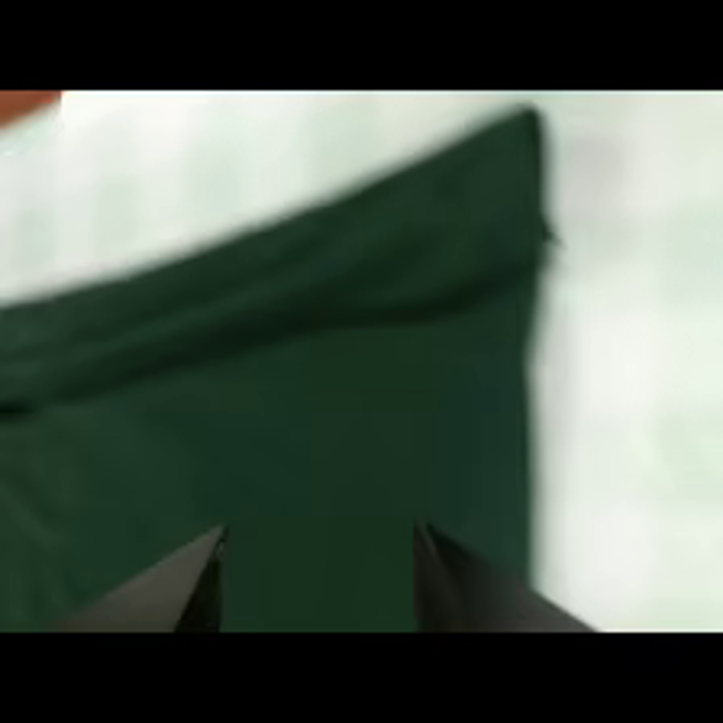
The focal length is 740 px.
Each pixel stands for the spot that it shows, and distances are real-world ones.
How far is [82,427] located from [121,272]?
94 millimetres

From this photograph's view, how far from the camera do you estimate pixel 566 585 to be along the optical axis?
0.298 meters

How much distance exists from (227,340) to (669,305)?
0.200 m

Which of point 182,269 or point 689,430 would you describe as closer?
point 689,430

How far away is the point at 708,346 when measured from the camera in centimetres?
26.3

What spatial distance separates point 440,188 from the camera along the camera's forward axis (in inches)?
12.22

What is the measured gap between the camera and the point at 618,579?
28.6cm

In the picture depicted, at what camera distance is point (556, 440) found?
29.4 cm

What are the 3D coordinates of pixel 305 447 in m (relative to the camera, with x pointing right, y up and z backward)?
(-0.004, -0.022, -0.352)

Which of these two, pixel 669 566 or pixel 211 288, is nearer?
pixel 669 566

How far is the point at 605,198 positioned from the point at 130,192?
261 millimetres

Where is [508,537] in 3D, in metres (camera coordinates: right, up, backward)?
(0.080, -0.056, -0.306)

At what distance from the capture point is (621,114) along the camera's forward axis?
274 mm

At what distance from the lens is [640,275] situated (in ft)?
0.898

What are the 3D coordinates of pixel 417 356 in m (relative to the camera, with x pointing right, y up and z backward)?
(0.045, 0.020, -0.321)

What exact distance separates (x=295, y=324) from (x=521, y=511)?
0.133 meters

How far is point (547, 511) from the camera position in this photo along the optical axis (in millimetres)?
299

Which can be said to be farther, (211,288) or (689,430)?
(211,288)

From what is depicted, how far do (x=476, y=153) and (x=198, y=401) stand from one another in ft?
0.603

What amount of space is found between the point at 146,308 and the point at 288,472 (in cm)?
12.5

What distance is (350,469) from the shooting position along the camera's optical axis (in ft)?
1.110
